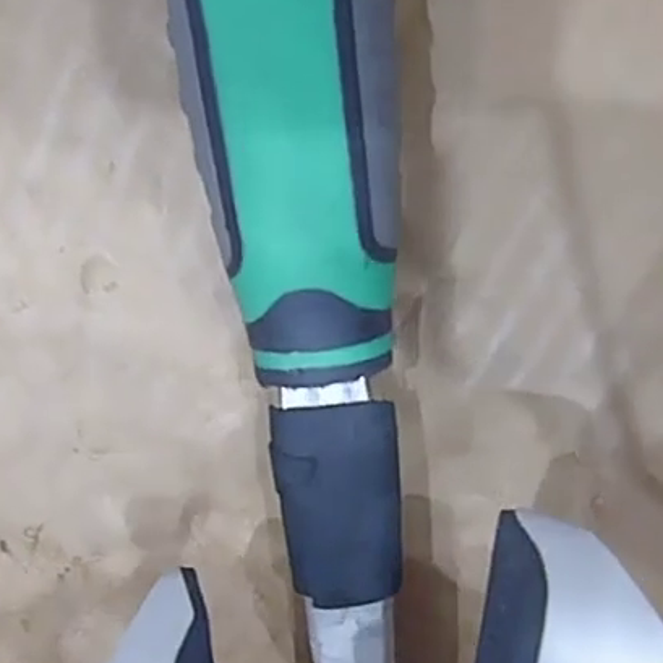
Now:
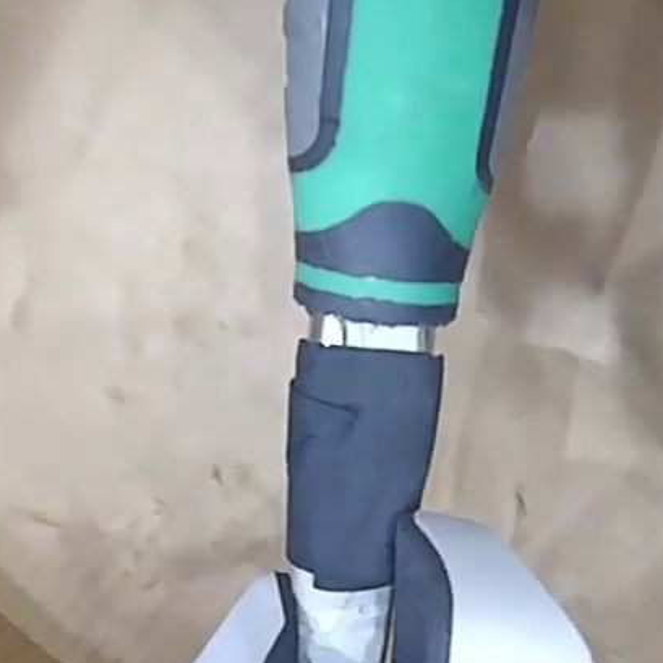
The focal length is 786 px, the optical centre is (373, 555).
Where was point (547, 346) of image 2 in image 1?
hidden
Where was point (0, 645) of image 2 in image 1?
out of view
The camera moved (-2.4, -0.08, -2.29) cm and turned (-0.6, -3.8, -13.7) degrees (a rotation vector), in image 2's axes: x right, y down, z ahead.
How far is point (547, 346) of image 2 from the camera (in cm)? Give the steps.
In image 1: hidden, so can't triangulate
Depth ≈ 15.4 cm
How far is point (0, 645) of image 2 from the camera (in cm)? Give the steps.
In image 1: out of view, so can't triangulate
Depth ≈ 21.0 cm
